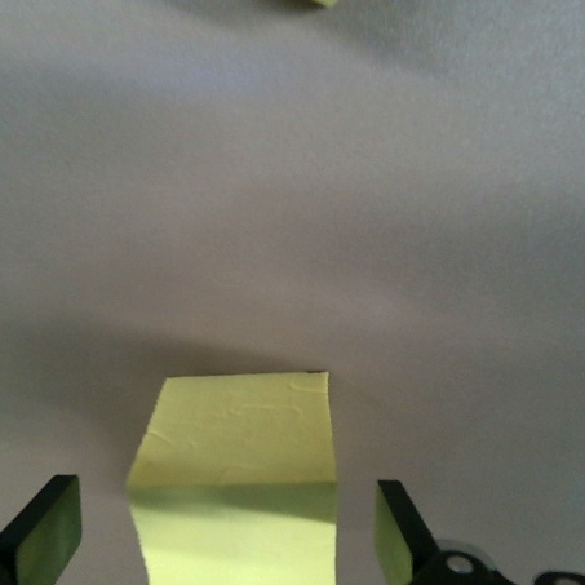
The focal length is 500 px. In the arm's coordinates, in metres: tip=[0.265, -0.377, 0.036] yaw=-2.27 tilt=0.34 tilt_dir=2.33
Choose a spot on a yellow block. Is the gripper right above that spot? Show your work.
Yellow block: pixel (231, 484)
Where the gripper would land: (228, 504)
Offset right in the picture ≈ 0.004 m
Offset up in the picture ≈ 0.022 m
Picture right, in the arm's axes = (cos(yaw), sin(yaw)) = (cos(-2.27), sin(-2.27)) = (-0.644, -0.765)
Picture up, in the arm's axes = (-sin(yaw), cos(yaw)) = (0.765, -0.644)
Move = offset right * picture right + offset up * picture up = 0.004 * (-0.644, -0.765) + 0.022 * (0.765, -0.644) = (0.014, -0.017) m
Target = tip + move = (0.265, -0.377) + (0.014, -0.017) = (0.279, -0.394) m
Length of the move = sqrt(0.014^2 + (-0.017)^2) = 0.022 m
Lined up (within 0.02 m)? 0.022 >= 0.02, so no
